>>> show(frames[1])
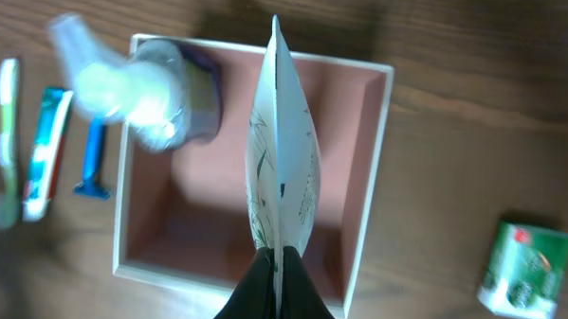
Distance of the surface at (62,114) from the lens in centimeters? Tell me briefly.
About 31.8 centimeters from the camera.
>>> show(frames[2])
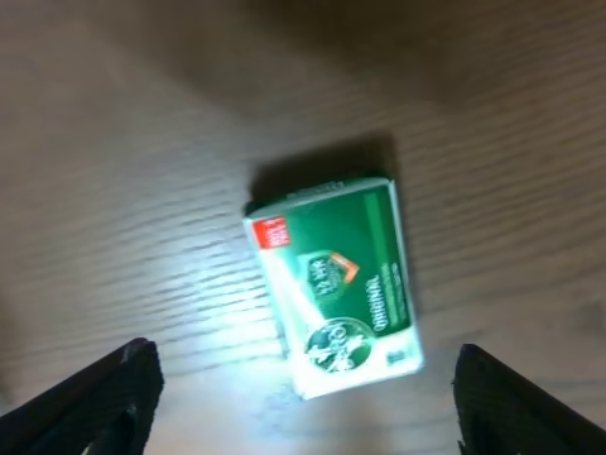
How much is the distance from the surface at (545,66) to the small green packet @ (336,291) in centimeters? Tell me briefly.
11.9 centimeters
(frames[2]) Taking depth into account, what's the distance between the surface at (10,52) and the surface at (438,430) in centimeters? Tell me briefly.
Straight line: 26.1 centimeters.
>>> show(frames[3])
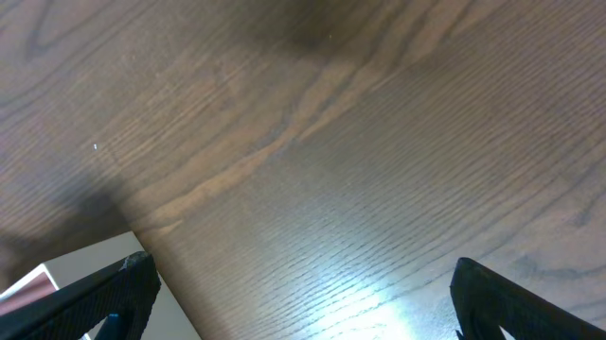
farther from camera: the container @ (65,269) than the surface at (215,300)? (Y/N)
N
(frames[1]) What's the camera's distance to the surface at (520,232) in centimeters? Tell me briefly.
About 28.7 centimeters.
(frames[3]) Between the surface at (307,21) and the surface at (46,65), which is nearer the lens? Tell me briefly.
Should be the surface at (307,21).
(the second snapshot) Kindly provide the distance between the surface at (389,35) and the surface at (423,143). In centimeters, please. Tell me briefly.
They're about 4.3 centimeters apart.
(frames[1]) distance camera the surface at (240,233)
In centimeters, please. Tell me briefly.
Depth: 32.9 centimeters.
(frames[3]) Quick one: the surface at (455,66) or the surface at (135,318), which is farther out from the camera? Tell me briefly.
The surface at (455,66) is the more distant one.
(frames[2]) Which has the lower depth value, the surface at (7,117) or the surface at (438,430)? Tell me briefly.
That's the surface at (7,117).
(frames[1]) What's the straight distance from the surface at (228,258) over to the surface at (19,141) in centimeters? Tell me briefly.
Straight line: 27.3 centimeters.
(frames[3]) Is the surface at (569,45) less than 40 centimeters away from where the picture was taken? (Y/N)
Y
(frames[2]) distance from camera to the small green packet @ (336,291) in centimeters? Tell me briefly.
Maybe 15.6 centimeters.
